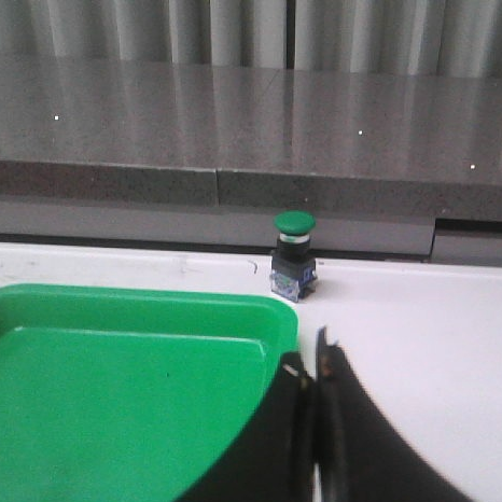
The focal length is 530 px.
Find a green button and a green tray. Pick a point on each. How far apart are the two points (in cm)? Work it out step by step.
Green button: pixel (293, 221), depth ~ 47.6 cm
Green tray: pixel (105, 395), depth ~ 37.5 cm
Difference in the image plane ~ 18.2 cm
Depth difference = 47.6 - 37.5 = 10.1 cm
Distance = sqrt(difference in the image plane**2 + depth difference**2) = sqrt(18.2**2 + 10.1**2) = 20.8 cm
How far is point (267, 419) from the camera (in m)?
0.084
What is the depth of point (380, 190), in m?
0.525
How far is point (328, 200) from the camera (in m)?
0.533
